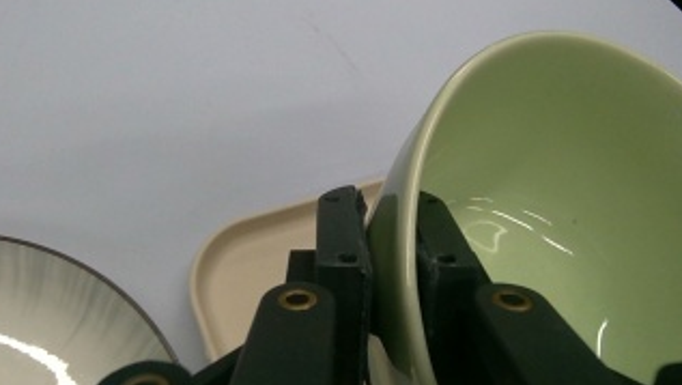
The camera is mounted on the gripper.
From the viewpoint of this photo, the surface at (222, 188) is 23.7 centimetres away.
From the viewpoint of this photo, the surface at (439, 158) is 12.7 centimetres away.
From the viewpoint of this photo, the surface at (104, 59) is 25.9 centimetres away.
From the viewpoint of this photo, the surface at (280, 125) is 27.0 centimetres away.
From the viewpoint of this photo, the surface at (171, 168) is 23.5 centimetres away.
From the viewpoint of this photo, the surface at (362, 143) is 28.2 centimetres away.
